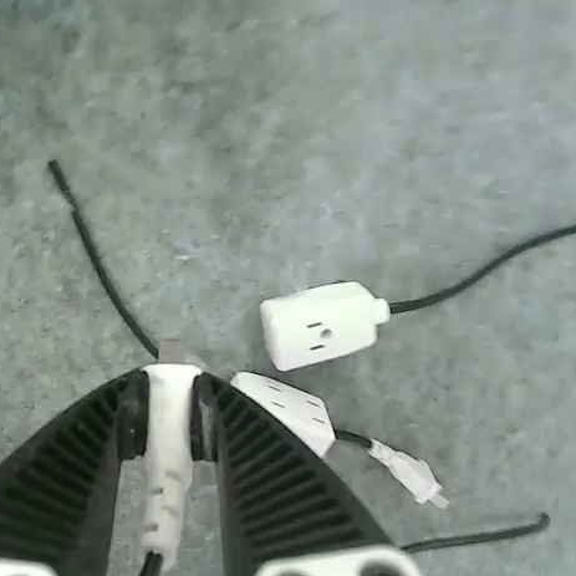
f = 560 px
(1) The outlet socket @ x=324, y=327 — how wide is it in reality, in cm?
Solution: Roughly 3.5 cm
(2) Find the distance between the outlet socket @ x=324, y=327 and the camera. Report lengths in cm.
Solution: Roughly 25.9 cm
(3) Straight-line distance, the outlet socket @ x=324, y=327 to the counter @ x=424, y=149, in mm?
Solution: Roughly 94 mm
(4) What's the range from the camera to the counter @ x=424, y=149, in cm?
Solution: Roughly 26.0 cm
